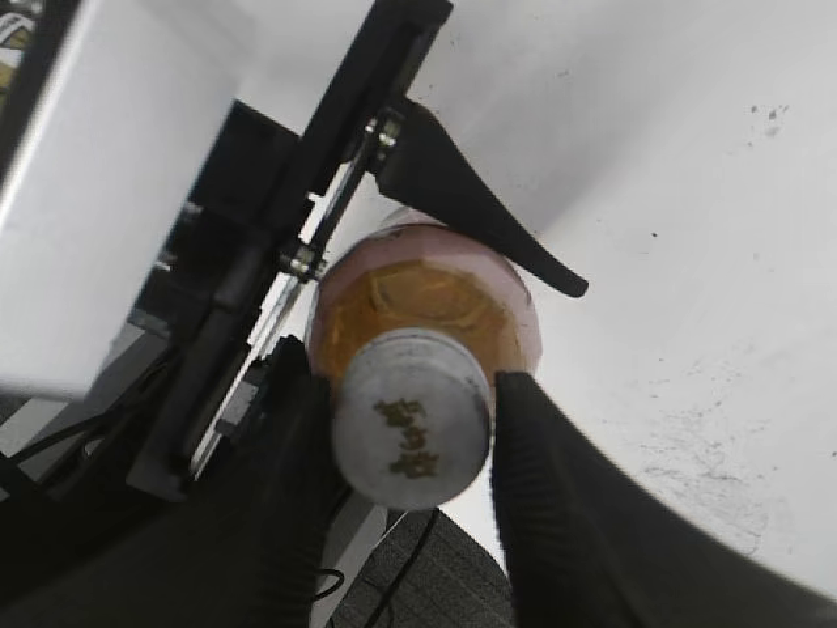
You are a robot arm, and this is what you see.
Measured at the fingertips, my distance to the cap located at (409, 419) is 0.011 m.
